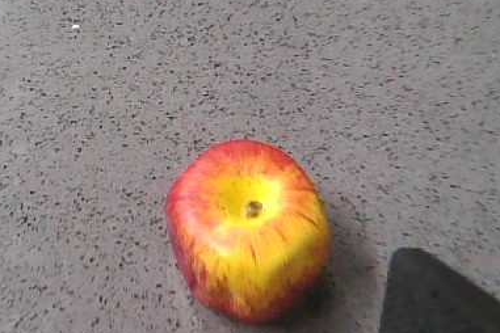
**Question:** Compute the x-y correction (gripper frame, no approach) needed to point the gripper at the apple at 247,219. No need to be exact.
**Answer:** 4 cm right, 6 cm down.

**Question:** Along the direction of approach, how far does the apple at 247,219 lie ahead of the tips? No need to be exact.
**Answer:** 13 cm.

